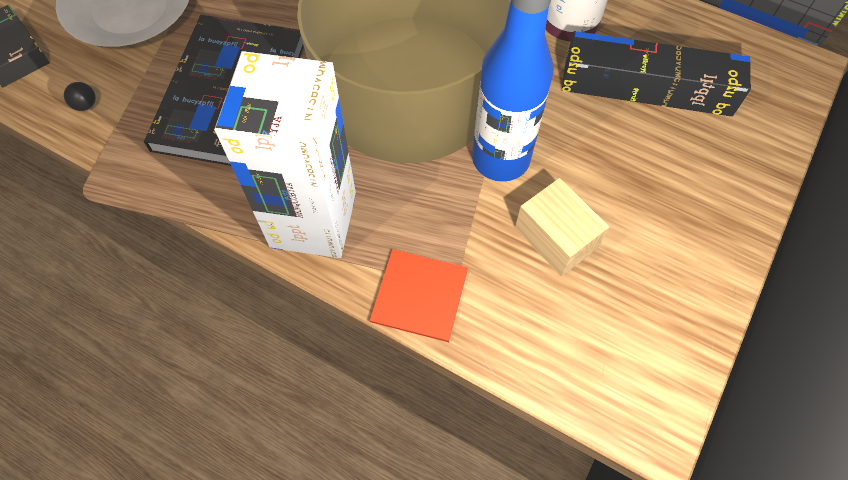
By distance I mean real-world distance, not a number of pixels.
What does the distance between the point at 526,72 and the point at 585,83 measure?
0.20 m

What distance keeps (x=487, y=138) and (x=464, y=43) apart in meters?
0.18

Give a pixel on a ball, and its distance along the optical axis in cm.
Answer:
(79, 96), 70.6 cm

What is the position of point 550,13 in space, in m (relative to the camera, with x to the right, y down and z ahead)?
(0.138, -0.247, 0.754)

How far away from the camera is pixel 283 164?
51.1 centimetres

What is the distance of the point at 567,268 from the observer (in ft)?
2.09

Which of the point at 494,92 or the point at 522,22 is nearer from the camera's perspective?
the point at 522,22

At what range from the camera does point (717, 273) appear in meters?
0.65

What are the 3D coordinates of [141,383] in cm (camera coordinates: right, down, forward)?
(-50.3, 25.6, 122.9)

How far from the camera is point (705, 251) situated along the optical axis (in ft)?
2.16

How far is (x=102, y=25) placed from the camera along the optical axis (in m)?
0.77

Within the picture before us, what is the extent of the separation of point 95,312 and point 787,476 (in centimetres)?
120.4

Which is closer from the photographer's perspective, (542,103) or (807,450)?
(807,450)

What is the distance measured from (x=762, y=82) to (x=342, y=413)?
2.733 feet

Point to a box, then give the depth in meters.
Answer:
(290,151), 0.493 meters

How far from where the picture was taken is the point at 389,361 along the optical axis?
1247 millimetres

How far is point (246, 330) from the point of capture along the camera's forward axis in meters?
1.27

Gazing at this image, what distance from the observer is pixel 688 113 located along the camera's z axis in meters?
0.73

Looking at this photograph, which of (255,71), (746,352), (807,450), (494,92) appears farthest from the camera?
(746,352)
